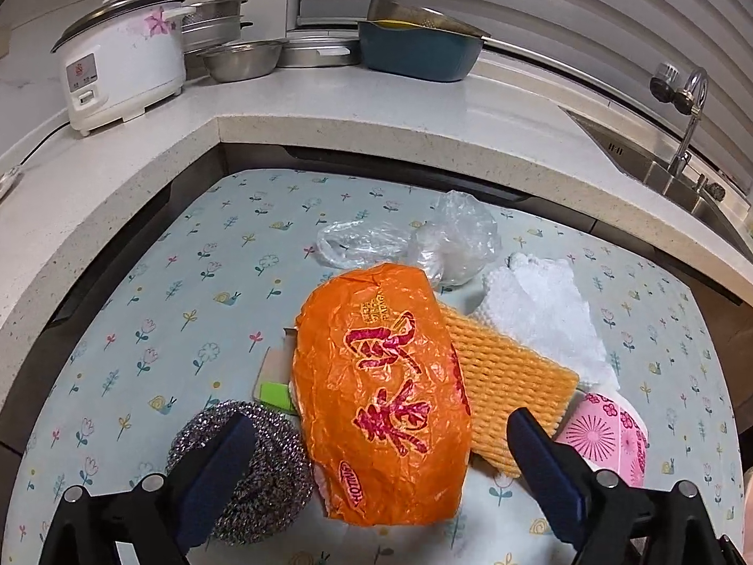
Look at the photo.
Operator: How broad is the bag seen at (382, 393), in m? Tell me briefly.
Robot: In reality, the bag seen at (382, 393) is 0.083 m wide.
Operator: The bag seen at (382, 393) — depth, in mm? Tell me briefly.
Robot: The distance between the lens and the bag seen at (382, 393) is 150 mm.
